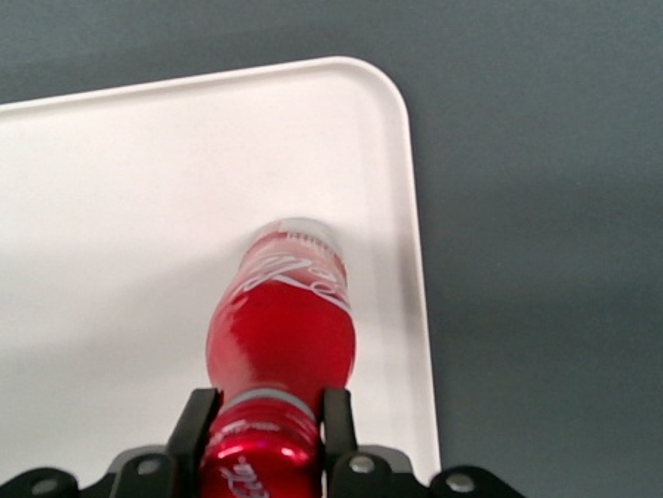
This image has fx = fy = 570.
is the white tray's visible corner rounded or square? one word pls Rounded
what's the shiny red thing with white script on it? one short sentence It's a Coke bottle.
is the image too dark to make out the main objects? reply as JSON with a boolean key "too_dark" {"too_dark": false}
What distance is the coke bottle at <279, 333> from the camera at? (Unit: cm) 17.8 centimetres
